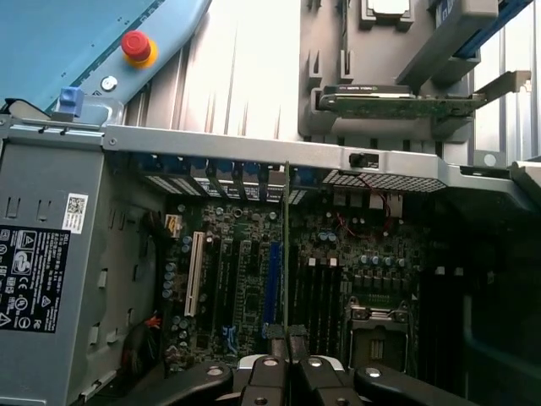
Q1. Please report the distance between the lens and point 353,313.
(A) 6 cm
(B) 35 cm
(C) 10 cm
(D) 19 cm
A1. (B) 35 cm

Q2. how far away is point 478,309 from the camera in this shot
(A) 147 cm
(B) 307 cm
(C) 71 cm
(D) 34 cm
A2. (D) 34 cm

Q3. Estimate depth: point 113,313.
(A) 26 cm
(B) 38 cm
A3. (A) 26 cm

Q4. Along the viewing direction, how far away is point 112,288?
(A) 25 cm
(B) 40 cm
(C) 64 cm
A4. (A) 25 cm

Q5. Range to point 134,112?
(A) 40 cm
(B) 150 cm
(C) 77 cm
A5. (A) 40 cm

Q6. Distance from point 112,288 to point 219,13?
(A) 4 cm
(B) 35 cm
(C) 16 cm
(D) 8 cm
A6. (B) 35 cm

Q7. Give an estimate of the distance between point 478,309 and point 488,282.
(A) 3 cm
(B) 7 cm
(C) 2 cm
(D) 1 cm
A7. (A) 3 cm

